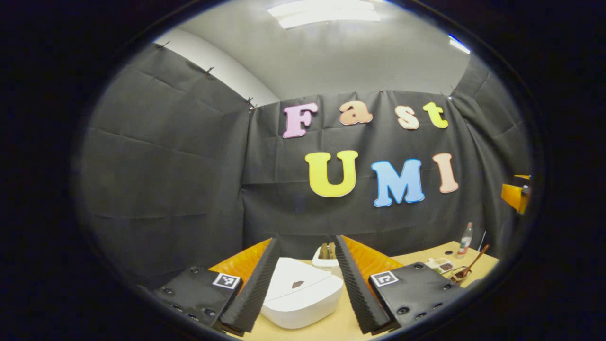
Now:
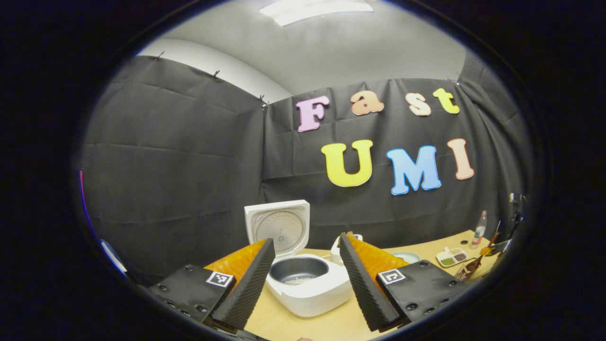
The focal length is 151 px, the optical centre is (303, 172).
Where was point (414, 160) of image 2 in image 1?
[399, 173]
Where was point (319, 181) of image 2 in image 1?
[301, 190]
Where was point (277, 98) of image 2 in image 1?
[265, 101]
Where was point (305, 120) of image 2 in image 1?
[291, 126]
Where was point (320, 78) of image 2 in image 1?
[312, 85]
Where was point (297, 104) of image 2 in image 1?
[285, 109]
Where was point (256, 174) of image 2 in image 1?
[236, 179]
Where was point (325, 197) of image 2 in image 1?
[305, 207]
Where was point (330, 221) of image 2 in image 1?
[310, 231]
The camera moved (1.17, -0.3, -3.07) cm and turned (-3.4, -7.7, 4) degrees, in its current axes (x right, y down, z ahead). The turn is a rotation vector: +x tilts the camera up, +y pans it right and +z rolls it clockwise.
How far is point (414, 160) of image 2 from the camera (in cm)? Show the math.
In image 1: (399, 173)
Lens distortion: too large to triangulate
Depth ~ 76.2 cm
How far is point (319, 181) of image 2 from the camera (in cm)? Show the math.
In image 1: (301, 190)
Lens distortion: small
With the camera's turn undone = (301, 190) rotated by (3.4, 7.7, -4) degrees = (322, 180)
Shift in x = 322 - 319 = 3 px, too small to triangulate
Depth ~ 104.8 cm
